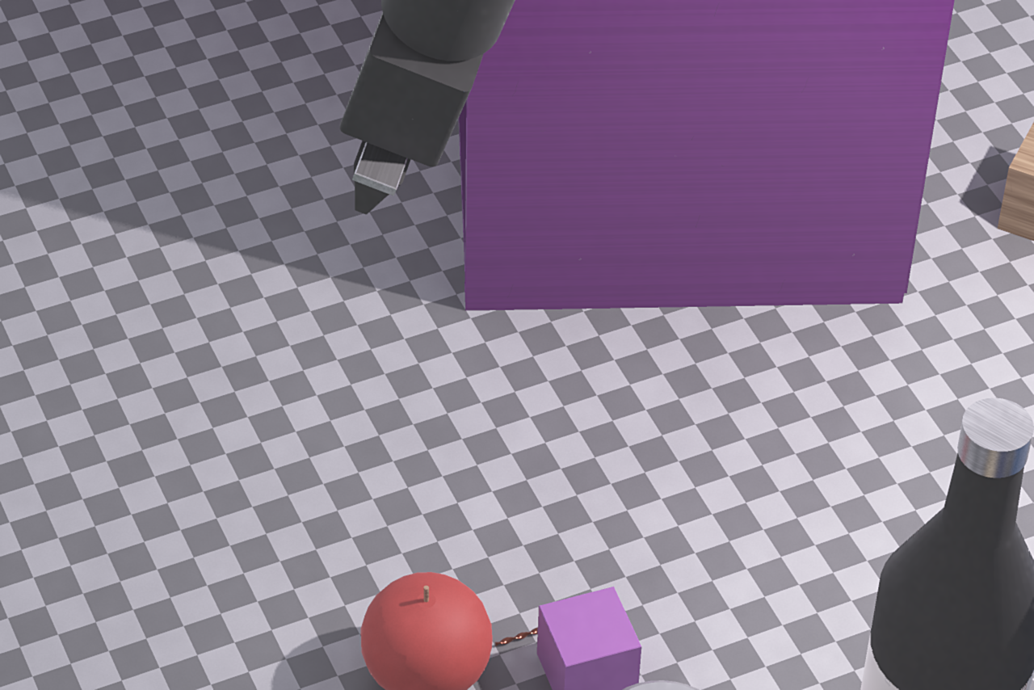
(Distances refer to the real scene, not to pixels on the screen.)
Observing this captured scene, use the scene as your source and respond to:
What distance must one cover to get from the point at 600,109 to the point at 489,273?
0.137 m

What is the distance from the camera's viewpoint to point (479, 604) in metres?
1.528

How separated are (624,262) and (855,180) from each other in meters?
0.139

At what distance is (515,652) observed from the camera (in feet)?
5.150

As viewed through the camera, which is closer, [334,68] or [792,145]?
[792,145]

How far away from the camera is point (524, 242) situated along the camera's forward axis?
169.6cm

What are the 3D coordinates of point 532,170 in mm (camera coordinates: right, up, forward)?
(9, 95, 1656)

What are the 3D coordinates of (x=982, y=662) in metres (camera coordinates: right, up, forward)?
(0.205, -0.139, 1.339)

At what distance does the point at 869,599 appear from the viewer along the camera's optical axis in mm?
1598

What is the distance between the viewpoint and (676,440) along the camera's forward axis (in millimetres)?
1671

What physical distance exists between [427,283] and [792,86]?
25.8 centimetres

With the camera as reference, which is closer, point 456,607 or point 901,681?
point 901,681

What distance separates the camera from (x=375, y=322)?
67.99 inches

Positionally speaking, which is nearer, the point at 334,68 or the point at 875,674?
the point at 875,674

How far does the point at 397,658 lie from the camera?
4.946 ft

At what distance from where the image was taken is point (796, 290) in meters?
1.734

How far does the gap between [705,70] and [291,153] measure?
318 mm

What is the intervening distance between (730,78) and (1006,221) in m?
0.251

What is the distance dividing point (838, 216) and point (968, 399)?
0.125 m

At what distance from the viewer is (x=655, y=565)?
5.284 feet

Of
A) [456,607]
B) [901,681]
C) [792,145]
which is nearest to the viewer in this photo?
[901,681]

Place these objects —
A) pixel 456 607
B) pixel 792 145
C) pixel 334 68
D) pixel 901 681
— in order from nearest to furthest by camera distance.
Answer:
pixel 901 681, pixel 456 607, pixel 792 145, pixel 334 68

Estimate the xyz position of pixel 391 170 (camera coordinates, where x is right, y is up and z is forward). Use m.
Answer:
(-0.058, 0.081, 1.417)
